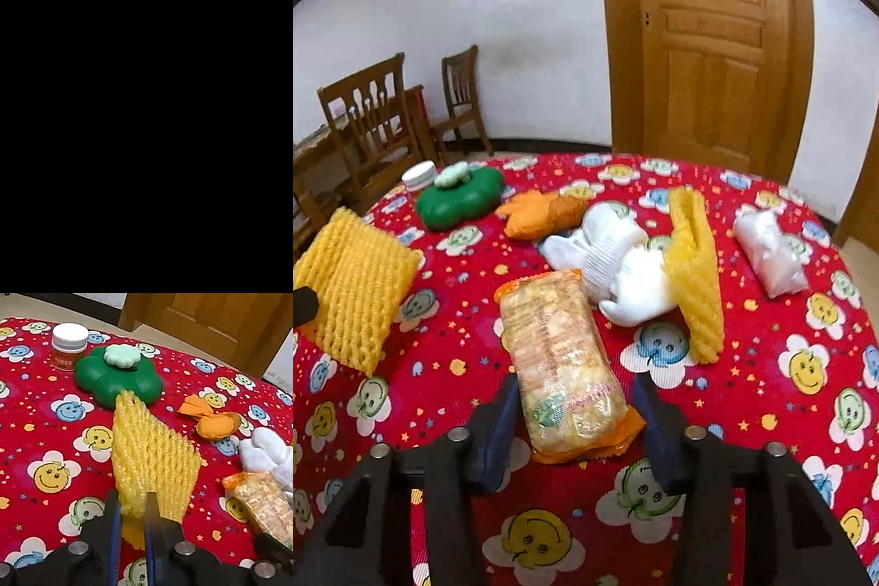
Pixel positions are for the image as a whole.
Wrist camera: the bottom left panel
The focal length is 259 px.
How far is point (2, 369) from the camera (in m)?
0.250
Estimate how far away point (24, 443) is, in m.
0.198
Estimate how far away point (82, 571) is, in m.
0.069
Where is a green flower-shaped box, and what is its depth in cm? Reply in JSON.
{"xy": [118, 377], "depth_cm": 25.1}
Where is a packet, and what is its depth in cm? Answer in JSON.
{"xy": [268, 503], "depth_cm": 19.4}
